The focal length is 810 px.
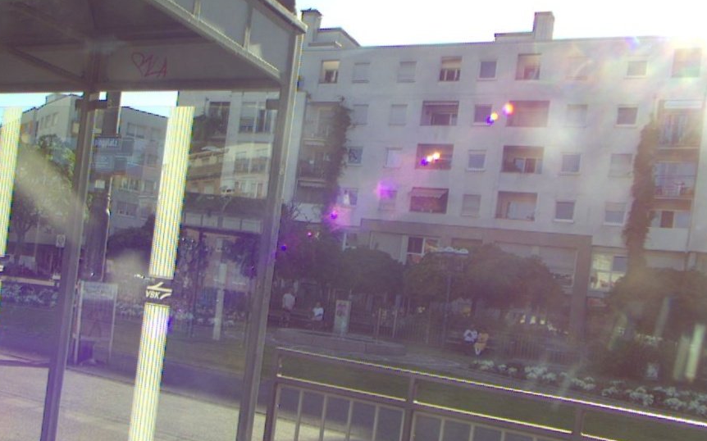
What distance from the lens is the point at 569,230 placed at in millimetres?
51577

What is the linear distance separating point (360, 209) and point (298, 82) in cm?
5254

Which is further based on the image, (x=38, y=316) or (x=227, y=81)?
(x=38, y=316)

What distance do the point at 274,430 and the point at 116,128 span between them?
590 cm

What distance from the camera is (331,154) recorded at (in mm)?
57266

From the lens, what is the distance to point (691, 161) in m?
51.3

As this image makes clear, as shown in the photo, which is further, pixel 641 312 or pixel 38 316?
pixel 641 312

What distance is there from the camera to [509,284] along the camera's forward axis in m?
37.7

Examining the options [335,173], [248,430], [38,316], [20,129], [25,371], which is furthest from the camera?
[335,173]

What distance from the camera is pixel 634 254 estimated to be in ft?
163

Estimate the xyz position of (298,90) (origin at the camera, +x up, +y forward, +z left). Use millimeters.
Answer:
(632, 4166, 287)

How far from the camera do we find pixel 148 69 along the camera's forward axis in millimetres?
4567

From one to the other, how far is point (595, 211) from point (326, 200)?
56.4ft

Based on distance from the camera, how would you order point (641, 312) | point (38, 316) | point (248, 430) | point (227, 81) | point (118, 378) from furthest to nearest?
point (641, 312) > point (38, 316) > point (118, 378) > point (248, 430) > point (227, 81)

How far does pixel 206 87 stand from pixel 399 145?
52239mm

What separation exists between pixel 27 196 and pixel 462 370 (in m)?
60.4

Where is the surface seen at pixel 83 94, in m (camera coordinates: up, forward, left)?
(0.73, 4.72, 1.62)

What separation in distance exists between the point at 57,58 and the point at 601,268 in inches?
2143

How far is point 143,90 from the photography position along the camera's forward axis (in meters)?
4.44

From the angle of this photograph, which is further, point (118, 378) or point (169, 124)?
point (118, 378)

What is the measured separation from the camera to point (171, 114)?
442cm

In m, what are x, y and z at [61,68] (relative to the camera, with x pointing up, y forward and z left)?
(0.90, 4.82, 1.78)

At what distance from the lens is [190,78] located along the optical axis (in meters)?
4.44
